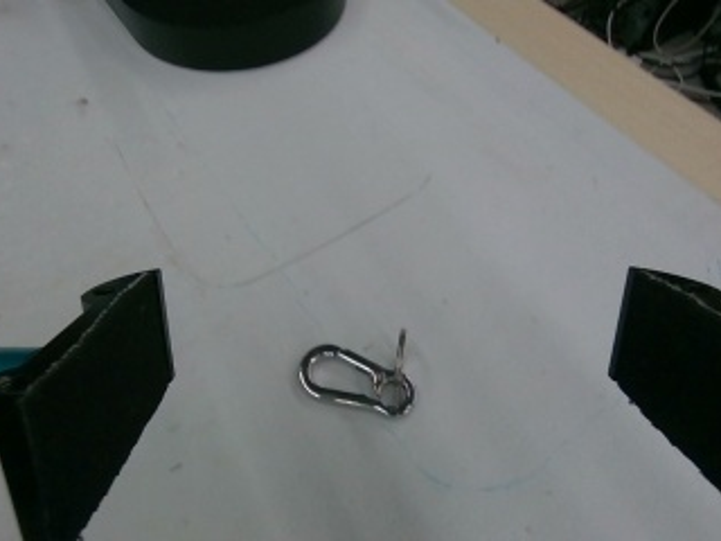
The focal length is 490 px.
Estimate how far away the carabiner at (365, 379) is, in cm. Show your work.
Real size ≈ 3.9 cm
Endpoints: (306, 389), (402, 373)
Size in pixels = √((402 − 306)² + (389 − 373)²) = 97 px
Distance from the camera = focal length × real size ÷ size in pixels = 490 × 3.9 ÷ 97 = 19.7 cm
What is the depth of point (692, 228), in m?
0.237
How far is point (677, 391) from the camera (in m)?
0.080
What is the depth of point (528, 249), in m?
0.232
